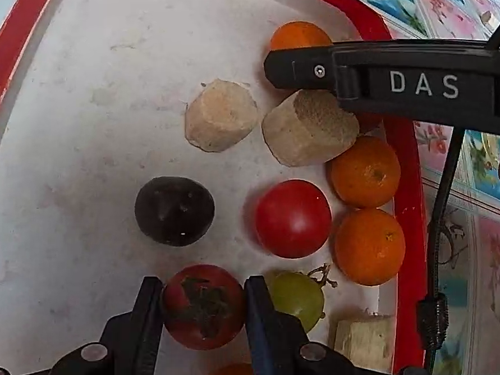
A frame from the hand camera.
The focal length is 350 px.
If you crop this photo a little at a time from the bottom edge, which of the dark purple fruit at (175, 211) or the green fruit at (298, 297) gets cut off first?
the green fruit

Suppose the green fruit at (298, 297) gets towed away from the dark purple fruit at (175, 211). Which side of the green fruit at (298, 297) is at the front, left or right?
right

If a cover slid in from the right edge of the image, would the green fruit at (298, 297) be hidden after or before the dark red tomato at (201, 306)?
before

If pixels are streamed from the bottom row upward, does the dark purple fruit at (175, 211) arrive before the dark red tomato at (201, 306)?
no

